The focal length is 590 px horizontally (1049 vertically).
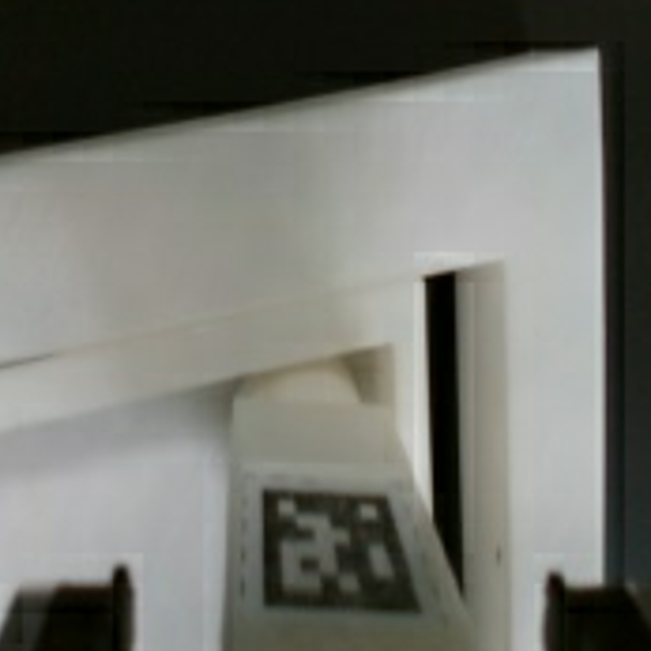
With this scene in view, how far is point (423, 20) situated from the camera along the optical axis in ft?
0.437

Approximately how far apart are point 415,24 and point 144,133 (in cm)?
6.3

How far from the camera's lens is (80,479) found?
0.135 meters

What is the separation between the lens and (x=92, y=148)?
0.102 m

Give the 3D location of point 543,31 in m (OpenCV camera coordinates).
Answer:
(0.049, -0.037, 0.137)

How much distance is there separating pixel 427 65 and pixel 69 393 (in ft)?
0.278

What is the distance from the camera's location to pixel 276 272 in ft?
0.356

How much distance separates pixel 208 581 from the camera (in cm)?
14.3

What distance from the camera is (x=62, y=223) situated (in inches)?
4.04

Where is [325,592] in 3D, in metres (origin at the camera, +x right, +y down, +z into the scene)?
(0.000, 0.019, 0.076)

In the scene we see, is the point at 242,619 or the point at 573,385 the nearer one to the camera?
the point at 242,619

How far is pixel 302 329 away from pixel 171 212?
2.7 cm

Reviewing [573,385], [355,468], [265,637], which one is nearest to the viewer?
[265,637]

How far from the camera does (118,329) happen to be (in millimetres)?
106

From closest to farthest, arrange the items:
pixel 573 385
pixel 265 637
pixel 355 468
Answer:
pixel 265 637, pixel 355 468, pixel 573 385

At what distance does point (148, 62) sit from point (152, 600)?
0.071 meters

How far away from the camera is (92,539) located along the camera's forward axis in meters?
0.138

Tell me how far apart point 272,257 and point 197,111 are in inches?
1.36

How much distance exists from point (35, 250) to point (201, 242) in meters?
0.029

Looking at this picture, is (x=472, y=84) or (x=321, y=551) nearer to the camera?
(x=321, y=551)

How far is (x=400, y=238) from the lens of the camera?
0.111 meters

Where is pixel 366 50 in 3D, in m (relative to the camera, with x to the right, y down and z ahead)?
(0.009, -0.035, 0.133)

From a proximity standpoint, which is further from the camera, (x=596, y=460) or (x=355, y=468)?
(x=596, y=460)
